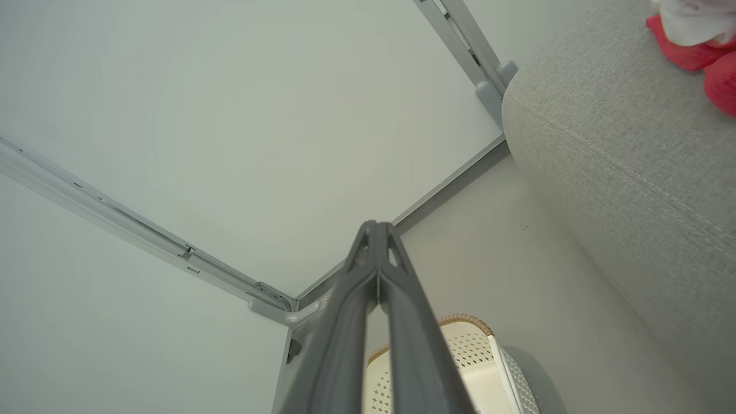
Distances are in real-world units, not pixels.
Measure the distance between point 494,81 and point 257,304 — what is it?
3.100 ft

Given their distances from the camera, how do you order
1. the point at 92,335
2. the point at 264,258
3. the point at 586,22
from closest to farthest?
1. the point at 586,22
2. the point at 92,335
3. the point at 264,258

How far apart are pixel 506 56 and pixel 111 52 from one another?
3.011 ft

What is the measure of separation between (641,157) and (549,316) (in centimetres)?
38.2

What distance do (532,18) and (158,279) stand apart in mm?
1133

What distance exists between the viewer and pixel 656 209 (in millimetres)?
193

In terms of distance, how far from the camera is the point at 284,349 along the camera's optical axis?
0.905m

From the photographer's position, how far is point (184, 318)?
74.2cm

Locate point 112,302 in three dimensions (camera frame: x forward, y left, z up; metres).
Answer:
(0.641, 0.598, -0.225)

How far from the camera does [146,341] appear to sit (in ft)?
2.120

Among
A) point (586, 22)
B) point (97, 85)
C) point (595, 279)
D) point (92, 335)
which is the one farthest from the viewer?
point (97, 85)

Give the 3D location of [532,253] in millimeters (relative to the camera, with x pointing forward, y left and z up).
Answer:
(582, -344, -97)

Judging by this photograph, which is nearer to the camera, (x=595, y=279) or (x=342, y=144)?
(x=595, y=279)

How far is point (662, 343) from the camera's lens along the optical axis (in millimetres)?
360

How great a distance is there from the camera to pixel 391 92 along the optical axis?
0.701 m

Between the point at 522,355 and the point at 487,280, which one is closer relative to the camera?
the point at 522,355

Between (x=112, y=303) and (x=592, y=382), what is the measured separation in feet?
3.141

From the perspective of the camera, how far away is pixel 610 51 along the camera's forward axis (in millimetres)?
264

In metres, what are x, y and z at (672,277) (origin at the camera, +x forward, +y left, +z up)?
(0.188, -0.215, -0.050)

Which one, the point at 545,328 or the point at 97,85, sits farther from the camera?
the point at 97,85

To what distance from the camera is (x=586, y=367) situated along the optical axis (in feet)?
1.340

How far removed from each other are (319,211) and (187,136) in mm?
411

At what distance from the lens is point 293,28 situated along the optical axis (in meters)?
0.620
